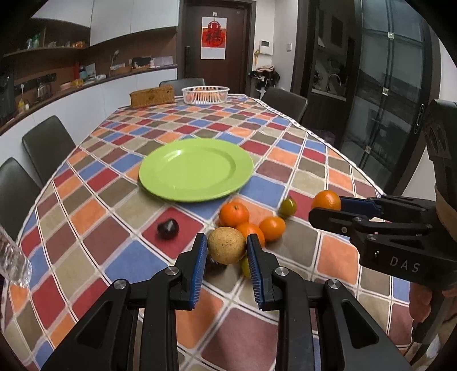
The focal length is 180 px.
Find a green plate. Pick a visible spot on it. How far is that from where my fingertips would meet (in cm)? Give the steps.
Where the fingertips would meet: at (226, 240), depth ≈ 13.1 cm
Green plate: at (188, 170), depth ≈ 33.1 cm
Ahead = object depth − fingertip depth = 33.1 − 13.1 = 20.0 cm
Right of the fingertips ≈ -7.4 cm
Down from the fingertips ≈ -8.0 cm
Straight-line distance = √(ahead² + right² + down²) = √(20.0² + (-7.4)² + (-8.0)²) = 22.8 cm
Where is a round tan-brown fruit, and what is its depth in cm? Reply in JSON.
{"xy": [226, 241], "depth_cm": 11.6}
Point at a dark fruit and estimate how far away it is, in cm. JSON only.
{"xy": [167, 229], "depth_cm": 20.7}
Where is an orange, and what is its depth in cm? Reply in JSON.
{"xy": [272, 226], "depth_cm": 21.1}
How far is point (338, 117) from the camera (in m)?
1.970
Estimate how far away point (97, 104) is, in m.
1.258
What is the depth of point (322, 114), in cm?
189.8
